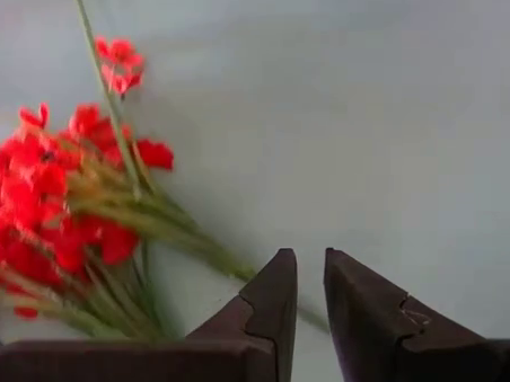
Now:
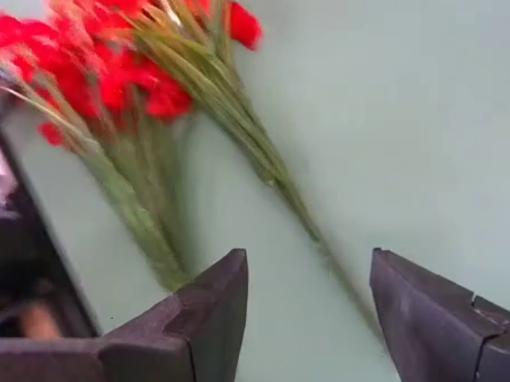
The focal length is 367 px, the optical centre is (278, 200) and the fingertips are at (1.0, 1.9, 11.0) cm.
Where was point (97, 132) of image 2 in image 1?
[68, 295]
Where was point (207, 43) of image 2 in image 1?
[132, 185]
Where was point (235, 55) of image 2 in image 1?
[158, 181]
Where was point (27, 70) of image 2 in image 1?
out of view
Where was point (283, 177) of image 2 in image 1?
[241, 268]
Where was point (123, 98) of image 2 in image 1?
[79, 258]
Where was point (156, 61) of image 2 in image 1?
[96, 218]
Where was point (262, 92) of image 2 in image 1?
[196, 203]
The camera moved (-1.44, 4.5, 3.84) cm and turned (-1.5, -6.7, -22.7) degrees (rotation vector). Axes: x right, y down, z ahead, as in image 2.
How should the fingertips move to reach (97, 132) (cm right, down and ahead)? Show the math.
Same point in image 1: (68, 295)
Lens distortion: small
With the camera's turn undone = (68, 295) rotated by (1.5, 6.7, 22.7) degrees = (105, 205)
Disparity in y = 205 − 132 = 73 px
Pixels from centre = 205 − 200 = 5 px
Depth = (focal length × move down − pixels from centre × move ahead) / disparity = (367 × 4.5 − 5 × 3.84) / 73 = (1651.5 − 19.2) / 73 = 1632.3 / 73 = 22.4 cm
Right of the camera = (x − centre x) × depth / focal length = (97 − 278) × 22.4 / 367 = -11.0 cm
Down from the camera = (y − centre y) × depth / focal length = (132 − 200) × 22.4 / 367 = -4.2 cm
From the fingertips = (right, down, depth) − fingertips = (-11.0, -4.2, 22.4) − (1.0, 1.9, 11.0) = (-12.0, -6.1, 11.4) cm
Is that point where the fingertips would close? no
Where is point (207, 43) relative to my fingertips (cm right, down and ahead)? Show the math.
Same point in image 1: (132, 185)
Lens distortion: small
With the camera's turn undone = (132, 185) rotated by (1.5, 6.7, 22.7) degrees = (196, 131)
Disparity in y = 131 − 43 = 88 px
Pixels from centre = 131 − 200 = -69 px
Depth = (focal length × move down − pixels from centre × move ahead) / disparity = (367 × 4.5 − (-69) × 3.84) / 88 = (1651.5 − (-264.96)) / 88 = 1916.46 / 88 = 21.8 cm
Right of the camera = (x − centre x) × depth / focal length = (207 − 278) × 21.8 / 367 = -4.2 cm
Down from the camera = (y − centre y) × depth / focal length = (43 − 200) × 21.8 / 367 = -9.3 cm
From the fingertips = (right, down, depth) − fingertips = (-4.2, -9.3, 21.8) − (1.0, 1.9, 11.0) = (-5.2, -11.2, 10.8) cm
Is that point where the fingertips would close? no
